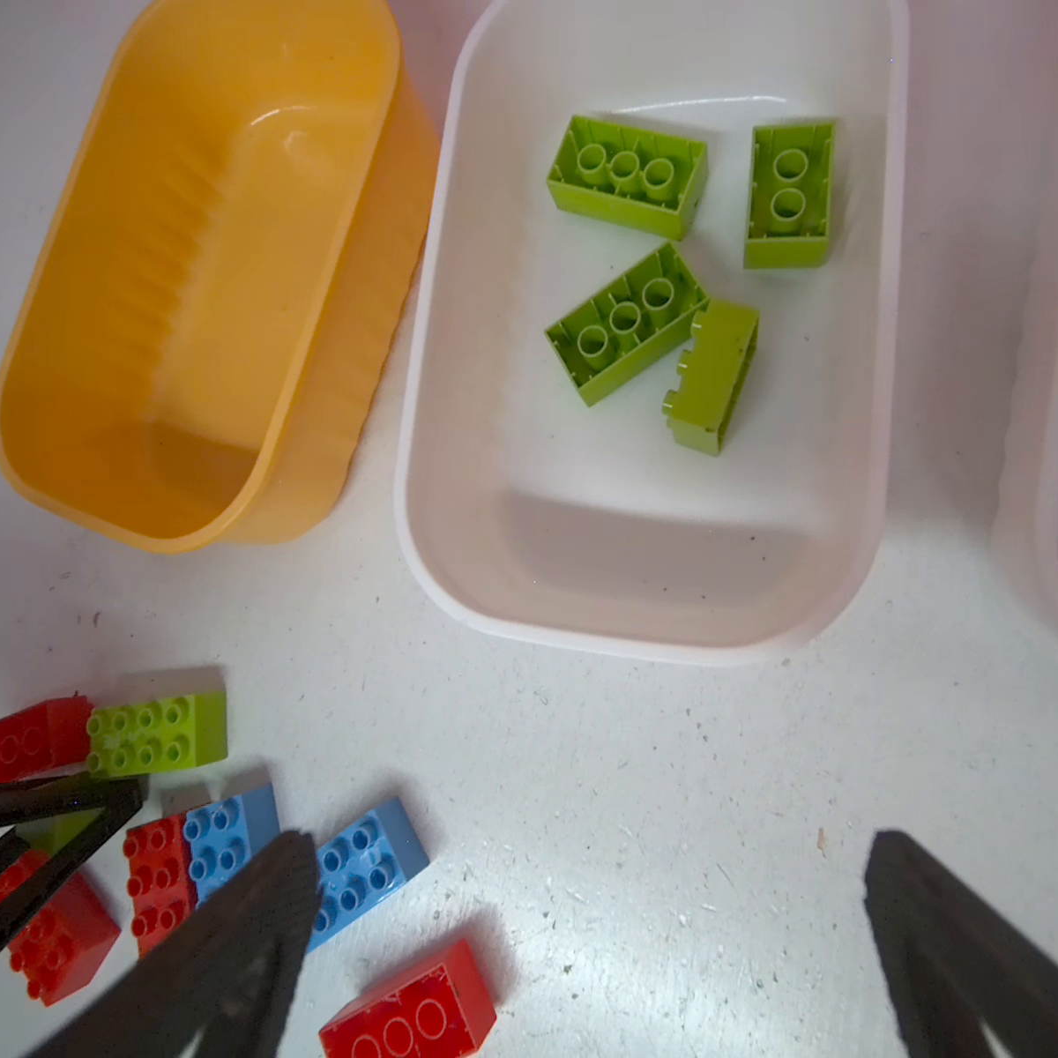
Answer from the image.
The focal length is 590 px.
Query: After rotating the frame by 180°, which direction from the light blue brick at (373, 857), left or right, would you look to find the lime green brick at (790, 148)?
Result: Left.
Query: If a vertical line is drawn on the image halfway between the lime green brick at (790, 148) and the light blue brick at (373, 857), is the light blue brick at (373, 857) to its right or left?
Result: Left.
